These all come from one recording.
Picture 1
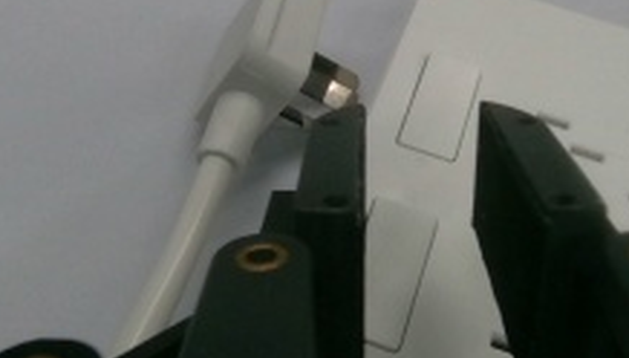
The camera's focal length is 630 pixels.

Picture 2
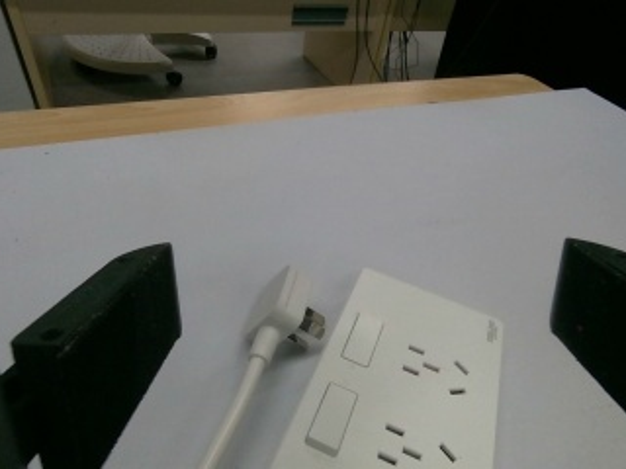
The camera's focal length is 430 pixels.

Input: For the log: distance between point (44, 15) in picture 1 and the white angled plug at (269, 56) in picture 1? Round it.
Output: Looks like 9cm.
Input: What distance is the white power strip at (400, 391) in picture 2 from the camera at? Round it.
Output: 19cm.
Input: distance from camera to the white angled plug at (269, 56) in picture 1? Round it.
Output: 14cm, roughly.
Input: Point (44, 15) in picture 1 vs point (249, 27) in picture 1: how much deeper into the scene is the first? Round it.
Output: That's about 5cm.
